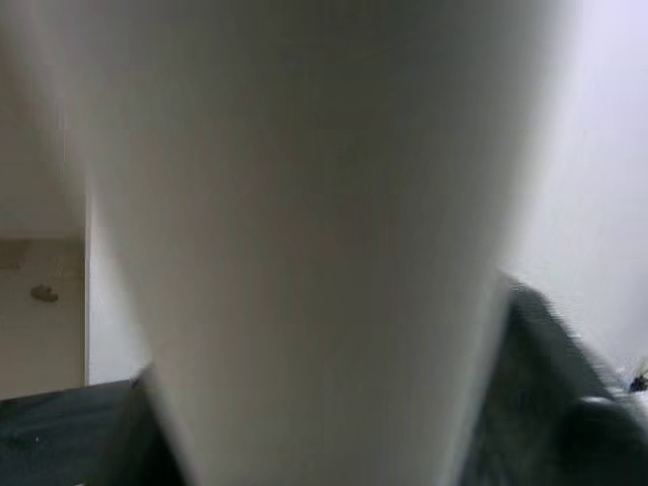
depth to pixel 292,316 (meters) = 0.080
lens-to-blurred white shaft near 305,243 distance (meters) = 0.066
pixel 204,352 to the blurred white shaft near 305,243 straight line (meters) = 0.037
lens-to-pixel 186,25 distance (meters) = 0.087
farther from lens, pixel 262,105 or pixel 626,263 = pixel 626,263
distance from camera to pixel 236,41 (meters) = 0.081
